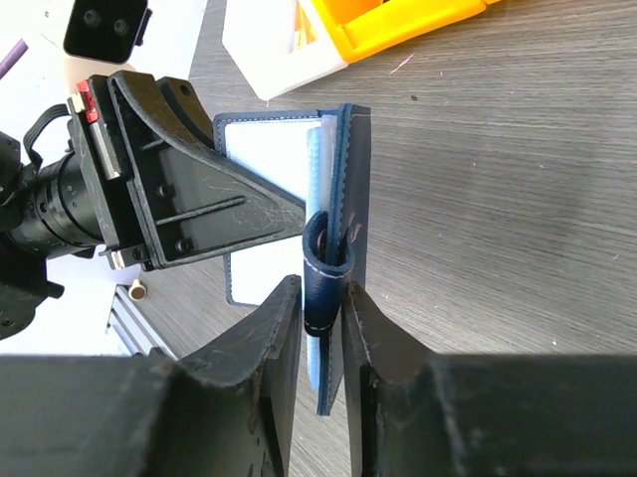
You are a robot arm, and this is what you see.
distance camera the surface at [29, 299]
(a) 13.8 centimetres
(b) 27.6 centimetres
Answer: b
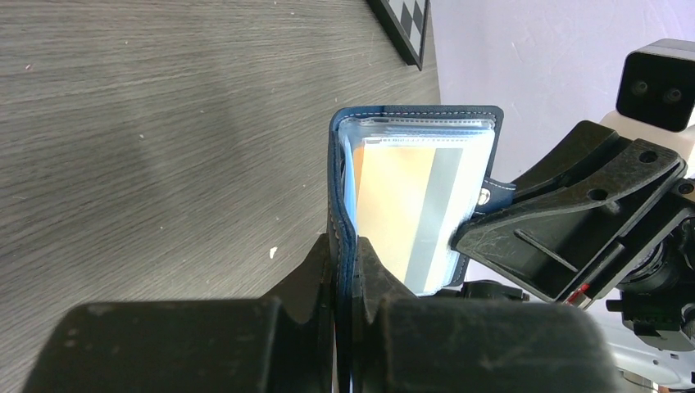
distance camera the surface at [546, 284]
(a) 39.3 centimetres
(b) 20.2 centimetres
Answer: b
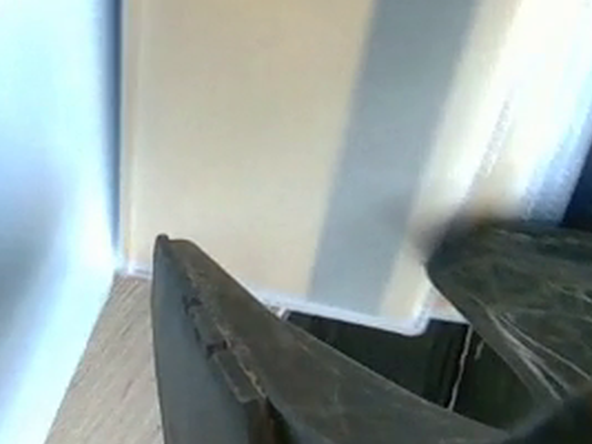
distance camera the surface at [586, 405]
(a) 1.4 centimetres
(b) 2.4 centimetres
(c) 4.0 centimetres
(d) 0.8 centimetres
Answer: c
